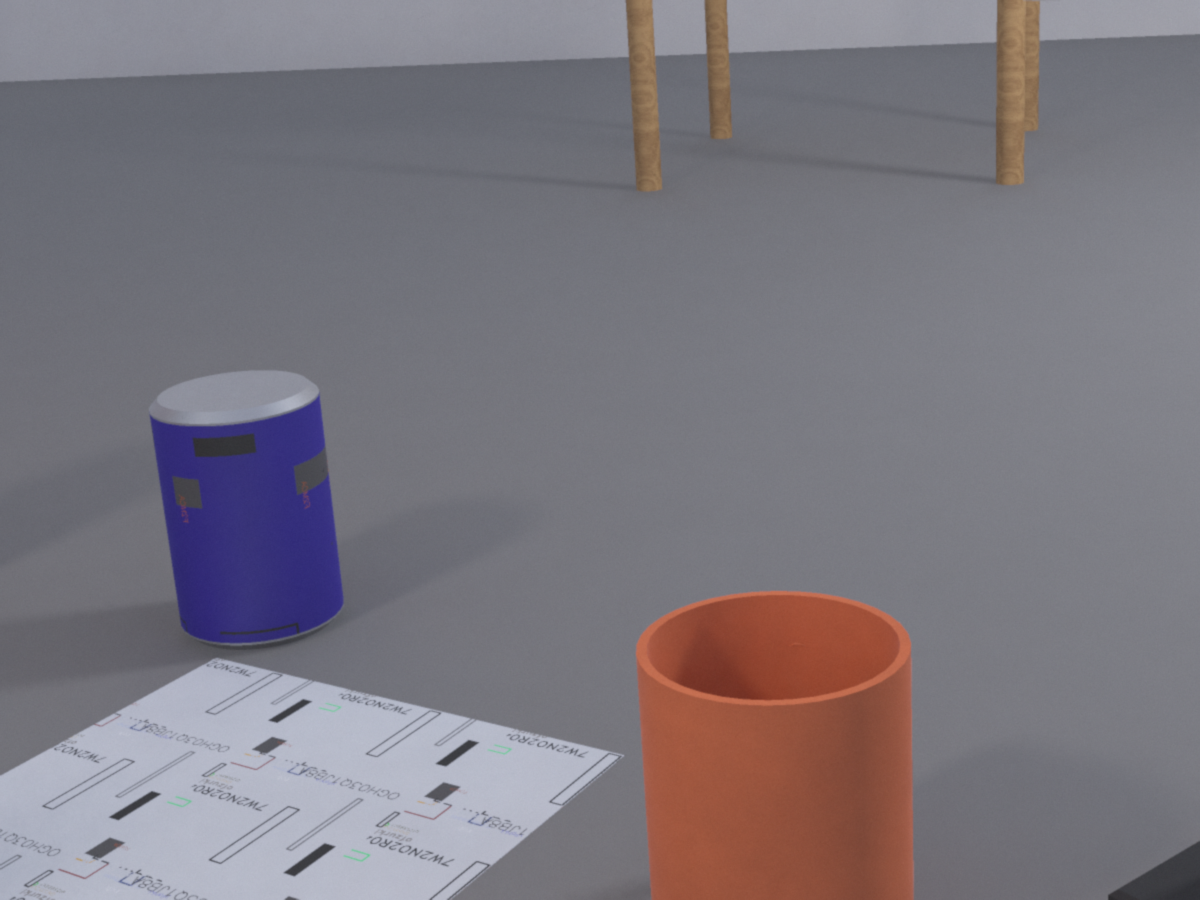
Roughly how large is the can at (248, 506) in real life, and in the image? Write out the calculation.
Physical span ≈ 12.4 cm
Edge pixels: (229, 373), (270, 646)
Span in the image = √((270 − 229)² + (646 − 373)²) = 276 px
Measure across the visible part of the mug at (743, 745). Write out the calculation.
Physical span ≈ 7.5 cm
Edge pixels: (642, 747), (911, 744)
Span in the image = √((911 − 642)² + (747 − 744)²) = 269 px
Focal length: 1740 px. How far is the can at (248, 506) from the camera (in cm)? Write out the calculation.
Depth = focal length × physical span ÷ span in the image = 1740 × 12.4 ÷ 276 = 78.2 cm
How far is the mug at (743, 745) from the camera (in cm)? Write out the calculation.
Depth = focal length × physical span ÷ span in the image = 1740 × 7.5 ÷ 269 = 48.5 cm
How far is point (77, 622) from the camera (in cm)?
81.1
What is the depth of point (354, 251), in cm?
164.4
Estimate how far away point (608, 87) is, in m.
2.88
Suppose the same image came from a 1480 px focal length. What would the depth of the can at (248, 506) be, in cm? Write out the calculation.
Depth = focal length × physical span ÷ span in the image = 1480 × 12.4 ÷ 276 = 66.5 cm
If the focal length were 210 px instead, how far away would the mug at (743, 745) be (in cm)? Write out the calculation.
Depth = focal length × physical span ÷ span in the image = 210 × 7.5 ÷ 269 = 5.9 cm
